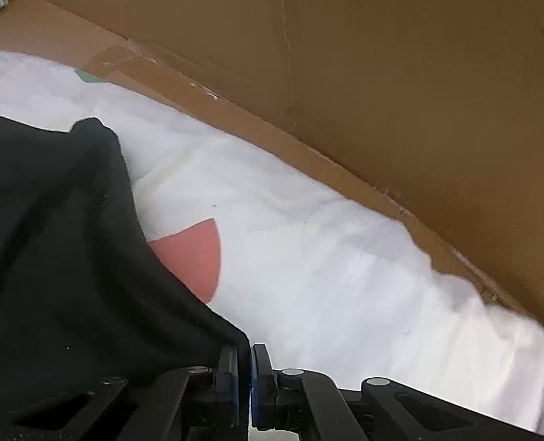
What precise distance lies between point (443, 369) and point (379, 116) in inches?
5.52

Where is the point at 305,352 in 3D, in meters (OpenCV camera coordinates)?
(0.016, 0.061, 0.179)

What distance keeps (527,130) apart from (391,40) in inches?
3.13

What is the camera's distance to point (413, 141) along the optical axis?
0.21 meters

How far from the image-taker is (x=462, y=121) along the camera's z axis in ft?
0.58

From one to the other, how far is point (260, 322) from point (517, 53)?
17.1cm

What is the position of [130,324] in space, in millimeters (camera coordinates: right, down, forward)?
(-58, 42, 151)

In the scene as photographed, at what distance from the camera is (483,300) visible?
0.662 ft

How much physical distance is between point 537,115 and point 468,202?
72 millimetres

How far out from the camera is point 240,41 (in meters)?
0.25

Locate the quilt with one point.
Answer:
(329, 270)

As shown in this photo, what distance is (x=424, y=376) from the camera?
0.17m

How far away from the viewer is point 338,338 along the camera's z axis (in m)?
0.18

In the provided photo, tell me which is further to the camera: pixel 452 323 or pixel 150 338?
pixel 452 323

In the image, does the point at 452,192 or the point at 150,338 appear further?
the point at 452,192

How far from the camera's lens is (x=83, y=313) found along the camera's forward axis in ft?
0.50

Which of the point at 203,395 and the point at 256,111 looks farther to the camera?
the point at 256,111

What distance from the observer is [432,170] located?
0.692 feet
